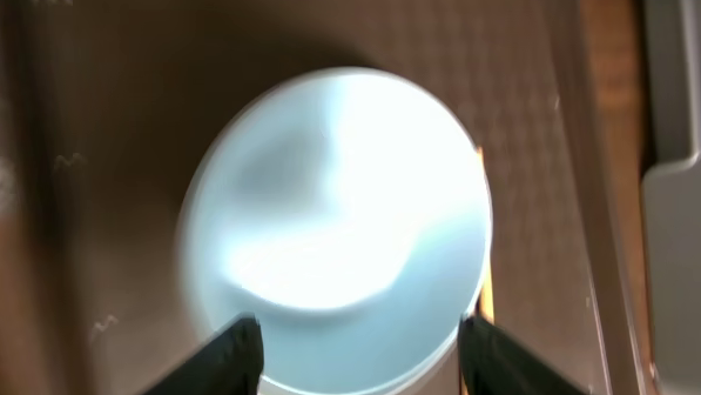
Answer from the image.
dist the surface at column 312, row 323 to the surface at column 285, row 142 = 3 inches
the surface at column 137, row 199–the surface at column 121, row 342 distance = 2 inches
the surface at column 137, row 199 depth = 6 inches
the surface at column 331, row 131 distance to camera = 7 inches
